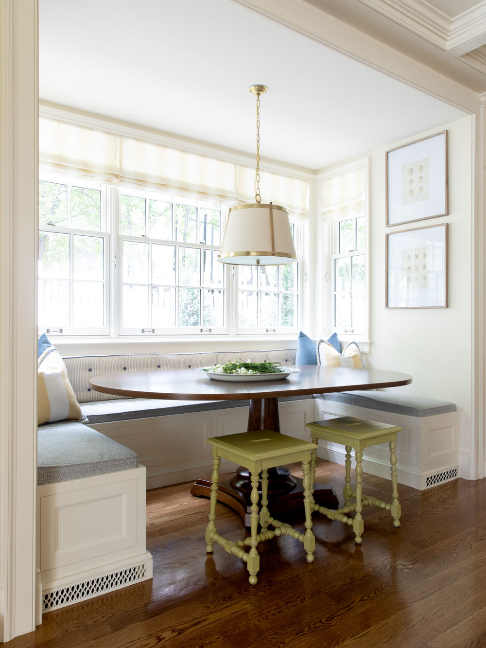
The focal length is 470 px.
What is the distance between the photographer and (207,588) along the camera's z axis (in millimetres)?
1871

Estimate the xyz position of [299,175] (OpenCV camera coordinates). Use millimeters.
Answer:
(550, -1452, 4602)

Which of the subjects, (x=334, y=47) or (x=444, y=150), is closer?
(x=334, y=47)

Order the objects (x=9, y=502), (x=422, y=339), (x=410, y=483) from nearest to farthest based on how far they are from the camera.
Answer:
(x=9, y=502) → (x=410, y=483) → (x=422, y=339)

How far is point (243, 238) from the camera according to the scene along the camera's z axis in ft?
8.89

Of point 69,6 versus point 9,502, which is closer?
point 9,502

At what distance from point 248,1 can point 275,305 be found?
2746 millimetres

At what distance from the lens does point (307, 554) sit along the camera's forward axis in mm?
2096

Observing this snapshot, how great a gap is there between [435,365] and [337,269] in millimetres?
1421

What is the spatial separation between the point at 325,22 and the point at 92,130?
1.82 m

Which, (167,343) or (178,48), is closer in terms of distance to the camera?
(178,48)

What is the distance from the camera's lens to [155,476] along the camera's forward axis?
3053 millimetres

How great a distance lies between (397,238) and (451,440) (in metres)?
1.62

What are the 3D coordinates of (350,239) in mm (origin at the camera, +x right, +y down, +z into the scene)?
(1009, -792, 4402)

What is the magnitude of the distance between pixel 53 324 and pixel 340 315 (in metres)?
2.56

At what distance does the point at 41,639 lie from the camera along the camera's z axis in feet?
5.13

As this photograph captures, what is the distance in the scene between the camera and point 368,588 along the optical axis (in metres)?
1.87

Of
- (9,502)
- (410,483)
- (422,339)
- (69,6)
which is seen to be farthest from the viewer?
(422,339)

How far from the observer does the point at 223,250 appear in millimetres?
2775

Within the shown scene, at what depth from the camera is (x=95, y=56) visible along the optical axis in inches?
107

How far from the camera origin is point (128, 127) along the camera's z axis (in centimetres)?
357

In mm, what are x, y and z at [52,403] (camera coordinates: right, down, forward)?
(-994, 413, 2447)

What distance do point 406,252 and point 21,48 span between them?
9.89ft
